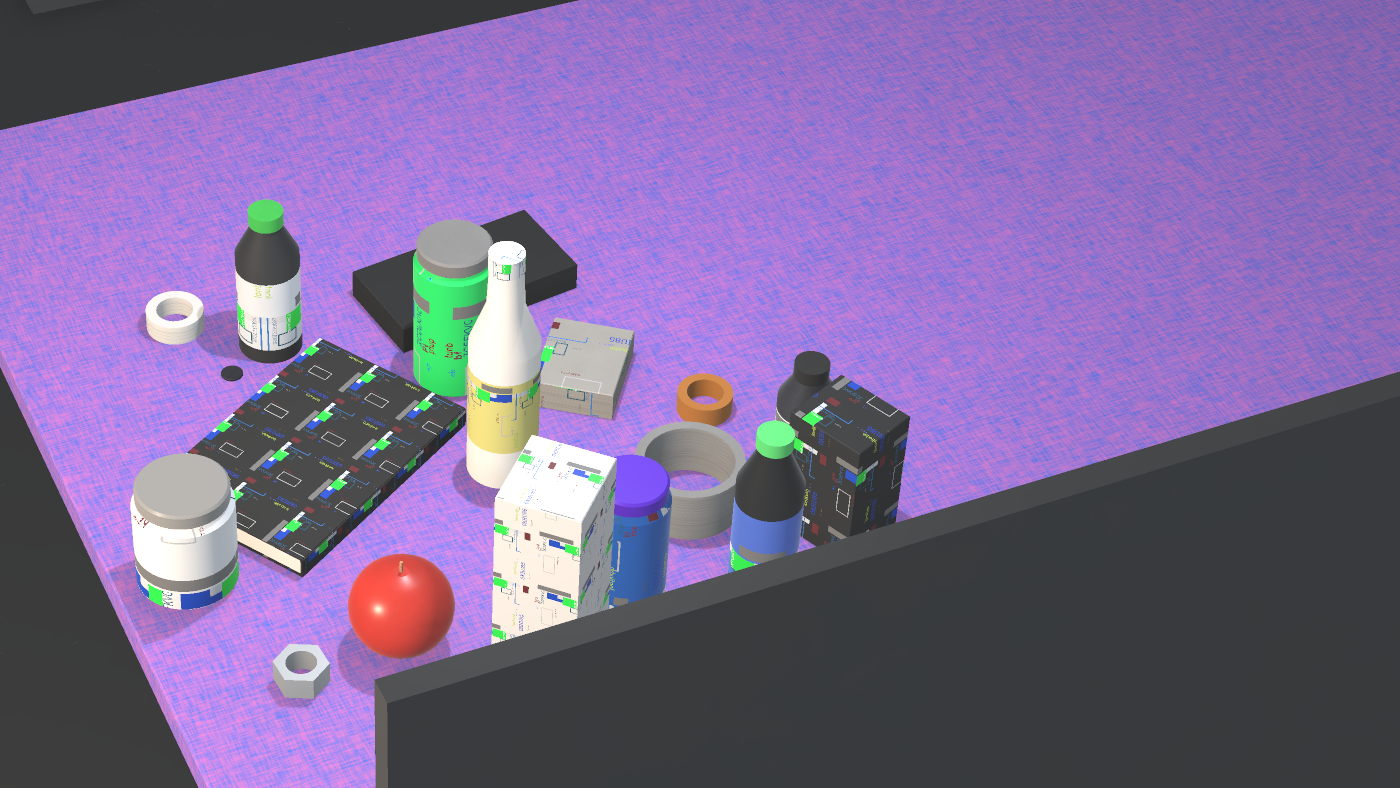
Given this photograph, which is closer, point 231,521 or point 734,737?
point 734,737

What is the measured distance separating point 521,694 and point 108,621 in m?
1.667

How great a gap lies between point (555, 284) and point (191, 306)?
0.322 meters

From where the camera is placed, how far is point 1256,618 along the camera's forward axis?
7.084ft

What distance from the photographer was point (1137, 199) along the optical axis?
3.023 metres

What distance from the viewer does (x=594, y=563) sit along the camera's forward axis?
2.426m

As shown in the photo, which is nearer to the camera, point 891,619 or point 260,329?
point 891,619

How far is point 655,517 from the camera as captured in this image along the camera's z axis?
8.149 feet

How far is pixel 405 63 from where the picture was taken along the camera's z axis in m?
3.116

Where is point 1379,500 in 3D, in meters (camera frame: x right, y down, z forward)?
(0.454, 0.071, 2.134)

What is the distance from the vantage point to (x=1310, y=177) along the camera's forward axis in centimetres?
306.5

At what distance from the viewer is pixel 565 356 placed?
276.4 cm

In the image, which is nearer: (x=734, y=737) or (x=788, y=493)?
(x=734, y=737)

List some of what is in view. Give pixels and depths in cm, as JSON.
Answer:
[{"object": "bottle", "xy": [268, 287], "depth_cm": 271.9}, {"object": "book", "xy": [324, 451], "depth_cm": 267.0}]

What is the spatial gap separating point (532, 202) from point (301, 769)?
0.721m

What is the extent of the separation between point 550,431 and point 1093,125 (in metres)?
0.697

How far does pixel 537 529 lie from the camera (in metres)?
2.372

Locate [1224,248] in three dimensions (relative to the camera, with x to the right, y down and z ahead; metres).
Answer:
(0.489, -0.136, 2.975)
